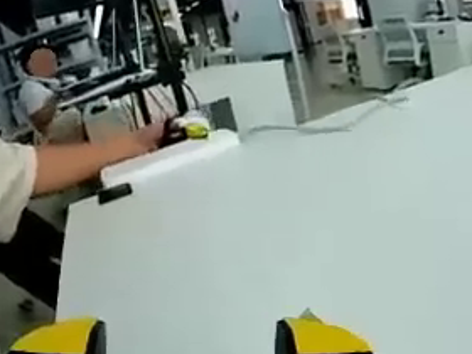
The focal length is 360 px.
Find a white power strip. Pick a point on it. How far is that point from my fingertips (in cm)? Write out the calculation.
Where the fingertips would meet: at (219, 307), depth ≈ 12.8 cm
White power strip: at (187, 152), depth ≈ 55.2 cm
Ahead = object depth − fingertip depth = 55.2 − 12.8 = 42.4 cm
Right of the fingertips ≈ -1.4 cm
Down from the fingertips ≈ -7.1 cm
Distance = √(ahead² + right² + down²) = √(42.4² + (-1.4)² + (-7.1)²) = 43.0 cm
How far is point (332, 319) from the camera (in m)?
0.18
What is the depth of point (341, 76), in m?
4.57
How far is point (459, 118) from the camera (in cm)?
40.5
